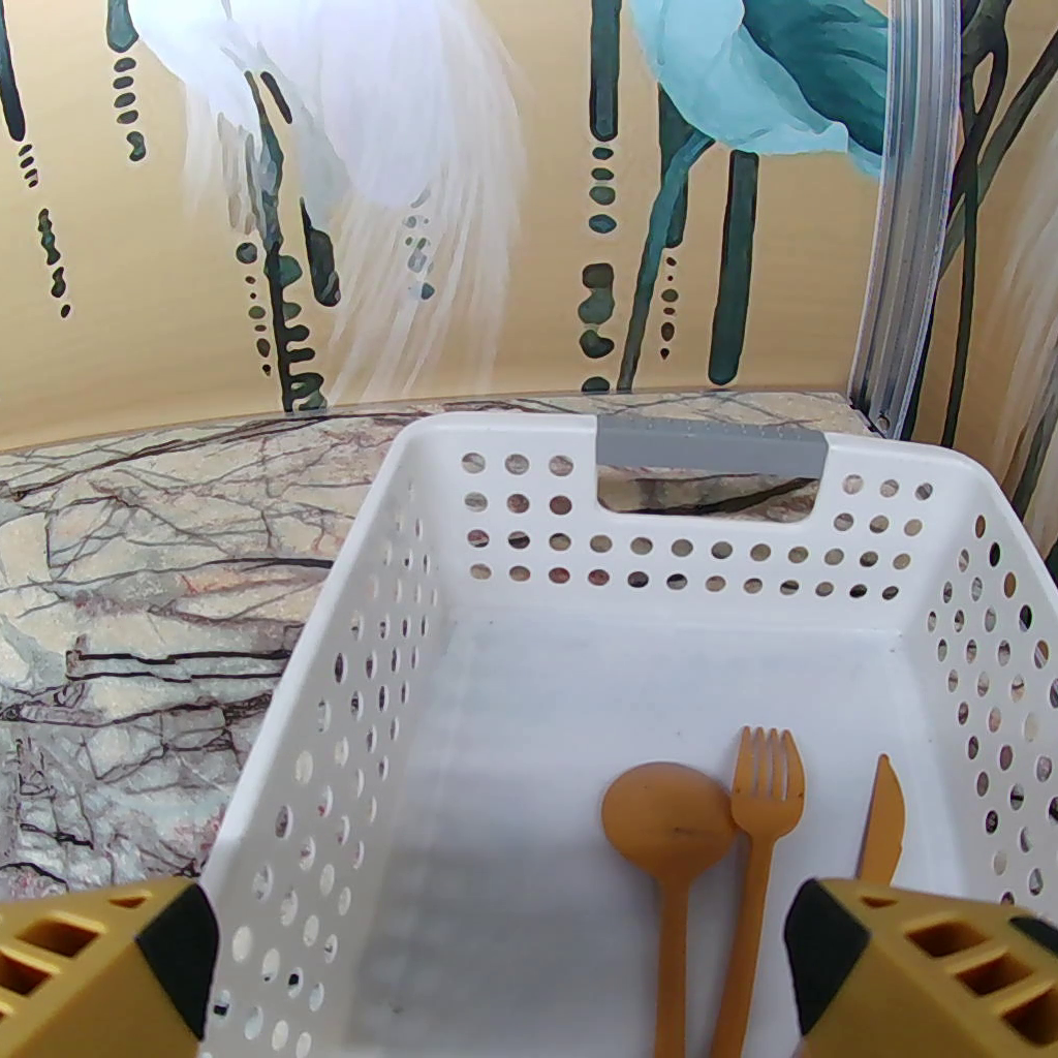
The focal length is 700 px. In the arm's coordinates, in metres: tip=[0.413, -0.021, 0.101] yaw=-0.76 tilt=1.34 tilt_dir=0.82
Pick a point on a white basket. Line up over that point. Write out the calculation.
White basket: at (418, 887)
Where the gripper would land: (528, 998)
Error right in the picture ≈ -0.032 m
Error up in the picture ≈ 0.036 m
Picture right, in the arm's axes = (cos(yaw), sin(yaw)) = (cos(-0.76), sin(-0.76)) = (0.725, -0.689)
Picture up, in the arm's axes = (-sin(yaw), cos(yaw)) = (0.689, 0.725)
Move = error right × picture right + error up × picture up = -0.032 × (0.725, -0.689) + 0.036 × (0.689, 0.725) = (0.002, 0.048) m
New position = tip + move = (0.413, -0.021) + (0.002, 0.048) = (0.415, 0.027) m
Length of the move = √(0.002² + 0.048²) = 0.048 m
Already lined up (within 0.02 m)? 0.048 ≥ 0.02, so no
